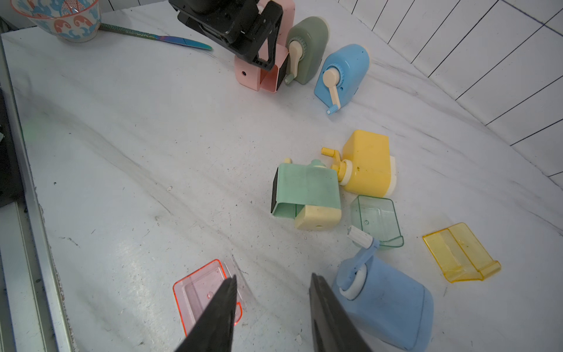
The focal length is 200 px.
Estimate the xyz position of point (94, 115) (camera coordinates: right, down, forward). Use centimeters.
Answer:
(-27.2, -8.6, 29.9)

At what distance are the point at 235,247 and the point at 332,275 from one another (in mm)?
126

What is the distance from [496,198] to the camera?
0.328 metres

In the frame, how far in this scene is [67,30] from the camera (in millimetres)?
323

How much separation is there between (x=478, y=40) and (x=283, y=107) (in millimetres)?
397

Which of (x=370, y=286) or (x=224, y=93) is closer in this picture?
(x=370, y=286)

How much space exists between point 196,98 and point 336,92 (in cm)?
23.4

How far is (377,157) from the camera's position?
27.2 centimetres

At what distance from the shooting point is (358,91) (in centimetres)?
39.6

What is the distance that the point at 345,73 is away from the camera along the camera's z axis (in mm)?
301

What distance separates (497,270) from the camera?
0.228 meters

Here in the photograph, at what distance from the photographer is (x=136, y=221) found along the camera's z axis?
0.802 feet

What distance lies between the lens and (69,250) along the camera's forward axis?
22.3cm

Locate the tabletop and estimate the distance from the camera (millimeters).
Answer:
(122, 153), 280 millimeters

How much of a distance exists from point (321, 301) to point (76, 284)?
273 millimetres

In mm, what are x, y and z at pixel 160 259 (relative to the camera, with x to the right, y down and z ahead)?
(-131, 91, 230)

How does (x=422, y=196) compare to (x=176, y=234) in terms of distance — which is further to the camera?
(x=422, y=196)

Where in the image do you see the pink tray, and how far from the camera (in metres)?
(198, 289), 0.223 metres

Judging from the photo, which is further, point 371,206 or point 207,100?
point 207,100
